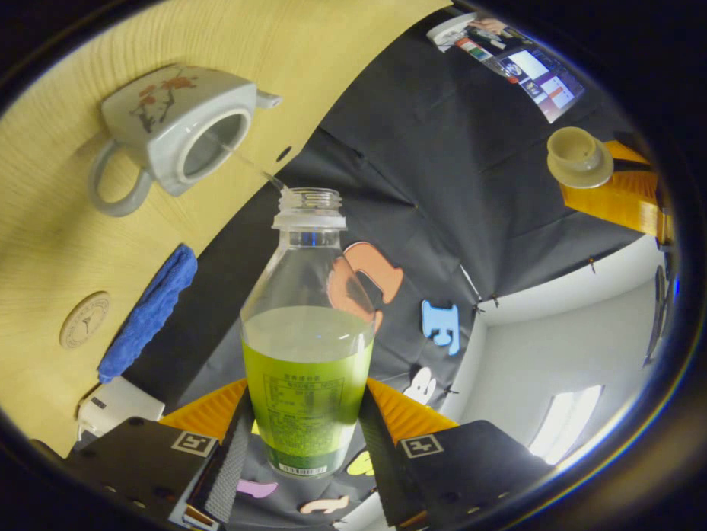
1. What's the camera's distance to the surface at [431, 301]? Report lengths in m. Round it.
1.09m.
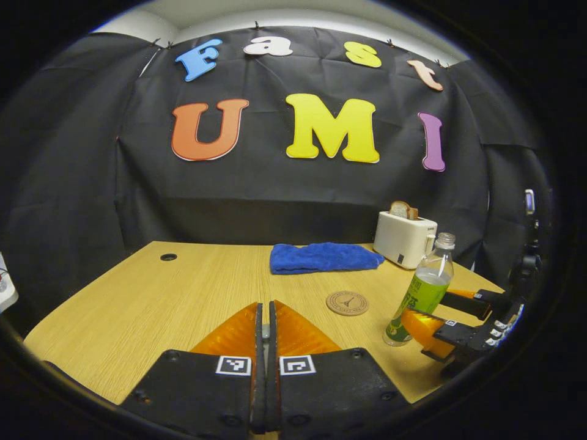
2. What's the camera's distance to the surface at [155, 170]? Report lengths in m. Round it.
0.57m.
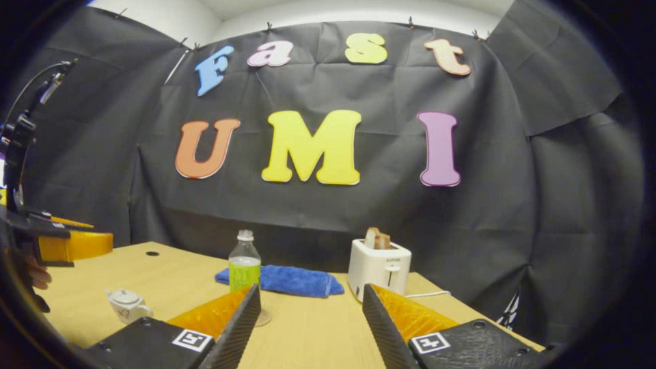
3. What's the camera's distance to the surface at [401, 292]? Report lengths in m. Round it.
0.44m.
